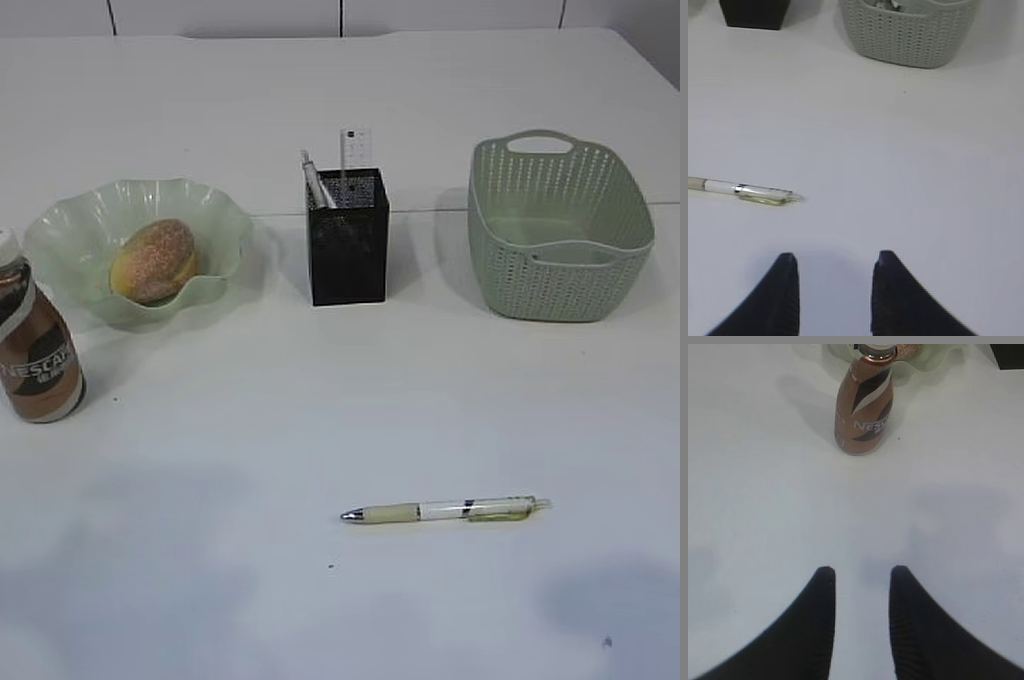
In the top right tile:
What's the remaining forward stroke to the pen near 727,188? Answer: 24.5 centimetres.
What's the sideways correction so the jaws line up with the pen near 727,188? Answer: Left 9.6 centimetres.
